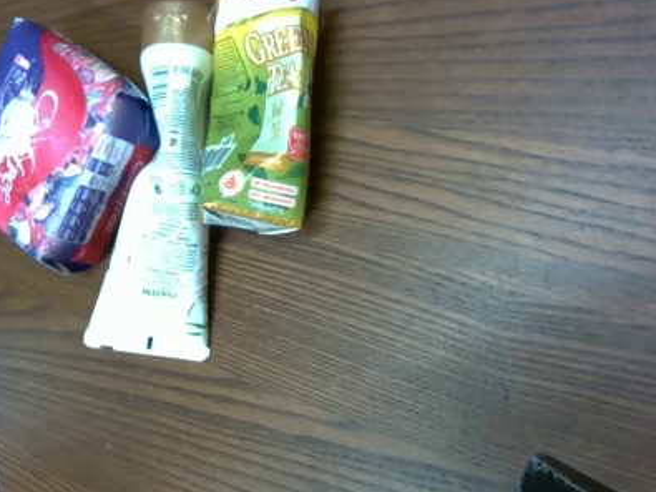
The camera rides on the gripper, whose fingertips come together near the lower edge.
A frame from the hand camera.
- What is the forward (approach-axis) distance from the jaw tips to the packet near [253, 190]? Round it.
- 20 centimetres
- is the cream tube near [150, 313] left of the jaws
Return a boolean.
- True
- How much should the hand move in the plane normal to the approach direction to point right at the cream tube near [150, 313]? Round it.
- 6 centimetres left, 8 centimetres down
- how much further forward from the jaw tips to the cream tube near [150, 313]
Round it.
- 22 centimetres
